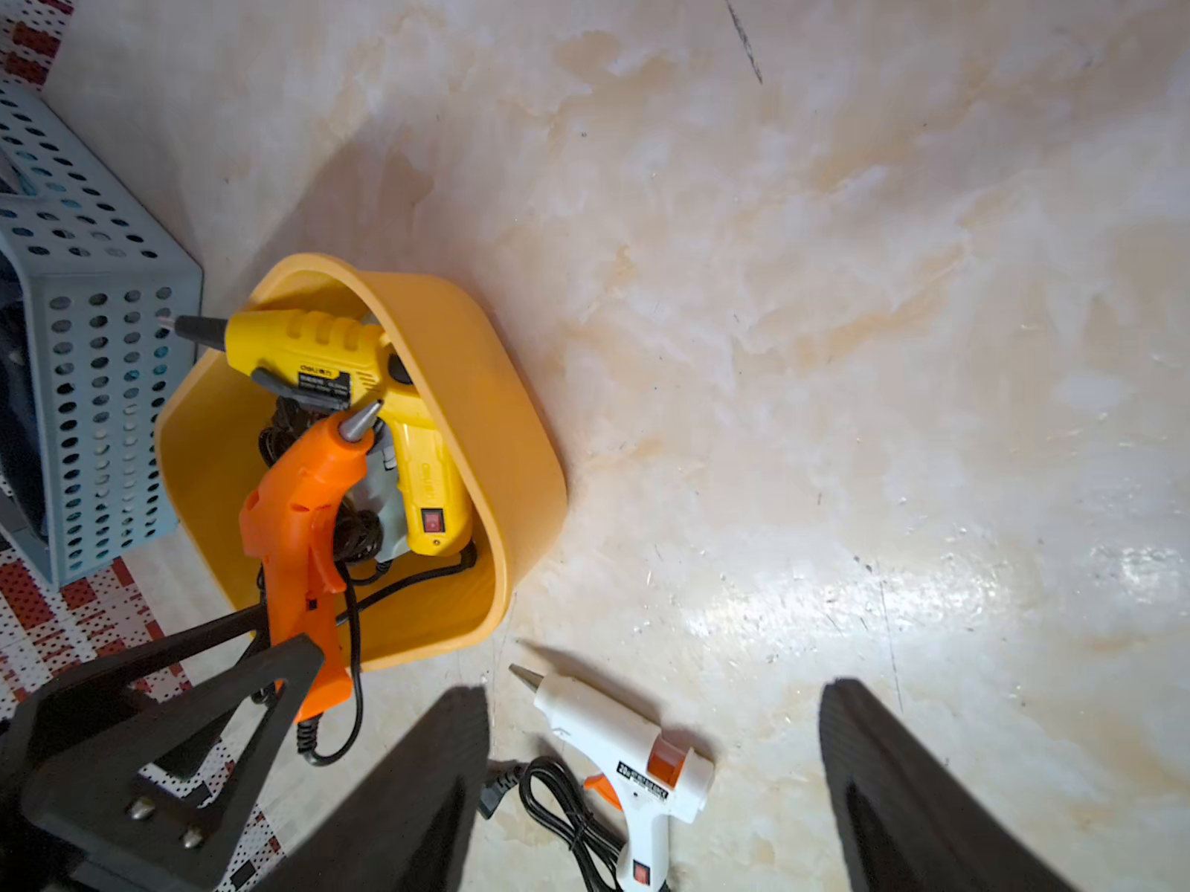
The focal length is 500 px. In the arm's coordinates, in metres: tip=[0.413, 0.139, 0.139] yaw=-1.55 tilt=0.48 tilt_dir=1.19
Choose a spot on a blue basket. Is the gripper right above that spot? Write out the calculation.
Blue basket: pixel (105, 370)
Where the gripper would land: (783, 486)
Gap right in the picture: about -0.409 m
Gap up in the picture: about 0.025 m
Picture right, in the arm's axes = (cos(yaw), sin(yaw)) = (cos(-1.55), sin(-1.55)) = (0.021, -1.000)
Picture up, in the arm's axes = (-sin(yaw), cos(yaw)) = (1.000, 0.021)
Move = gap right * picture right + gap up * picture up = -0.409 * (0.021, -1.000) + 0.025 * (1.000, 0.021) = (0.016, 0.410) m
Target = tip + move = (0.413, 0.139) + (0.016, 0.410) = (0.429, 0.549) m
Distance to move = sqrt(0.016^2 + 0.410^2) = 0.410 m
Lined up (within 0.02 m)? 0.410 >= 0.02, so no
